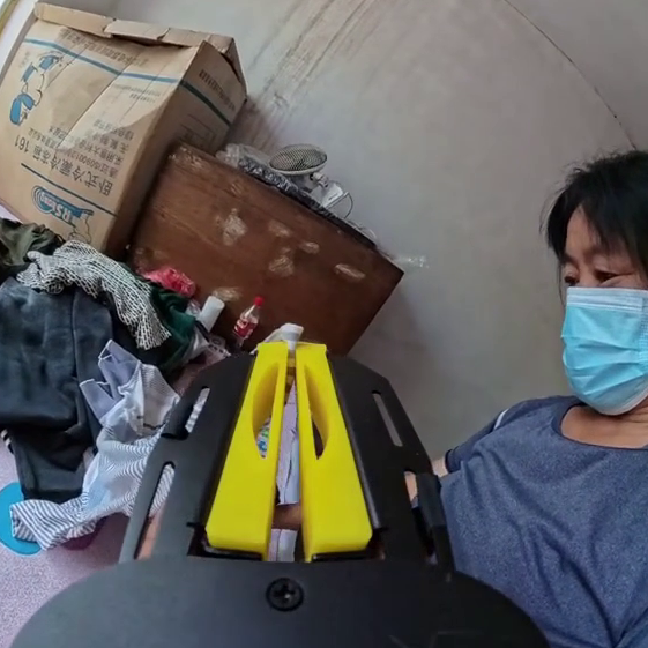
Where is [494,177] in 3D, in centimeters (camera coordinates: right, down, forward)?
(104.8, -88.2, 174.7)

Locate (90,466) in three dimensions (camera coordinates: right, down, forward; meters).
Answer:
(-0.485, 0.297, 0.528)

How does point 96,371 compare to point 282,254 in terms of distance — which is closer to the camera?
point 96,371

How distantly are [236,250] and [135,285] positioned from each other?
0.464 metres

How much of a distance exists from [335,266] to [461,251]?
101.1cm

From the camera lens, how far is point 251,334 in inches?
52.78

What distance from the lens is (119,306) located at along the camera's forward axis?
81.9 cm

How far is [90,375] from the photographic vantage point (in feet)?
2.183

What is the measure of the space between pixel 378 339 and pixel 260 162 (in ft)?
4.206

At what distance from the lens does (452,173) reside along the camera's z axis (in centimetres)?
174.9

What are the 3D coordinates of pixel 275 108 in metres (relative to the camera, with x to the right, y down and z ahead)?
(-0.234, -1.225, 1.618)

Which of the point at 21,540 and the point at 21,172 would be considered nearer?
the point at 21,540

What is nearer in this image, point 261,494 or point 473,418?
point 261,494

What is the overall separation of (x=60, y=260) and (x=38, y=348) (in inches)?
12.04

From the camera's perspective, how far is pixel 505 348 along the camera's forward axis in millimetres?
2105

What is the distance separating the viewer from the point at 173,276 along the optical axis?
1.235m

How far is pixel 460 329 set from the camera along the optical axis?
206.5cm

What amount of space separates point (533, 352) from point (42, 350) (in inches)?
105.58

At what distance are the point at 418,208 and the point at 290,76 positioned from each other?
1049 mm

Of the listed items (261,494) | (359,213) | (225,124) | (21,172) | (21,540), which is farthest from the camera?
(359,213)

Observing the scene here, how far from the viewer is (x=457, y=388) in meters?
2.193

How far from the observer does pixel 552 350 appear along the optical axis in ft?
6.929

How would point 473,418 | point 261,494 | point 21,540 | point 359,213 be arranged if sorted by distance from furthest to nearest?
point 473,418
point 359,213
point 21,540
point 261,494
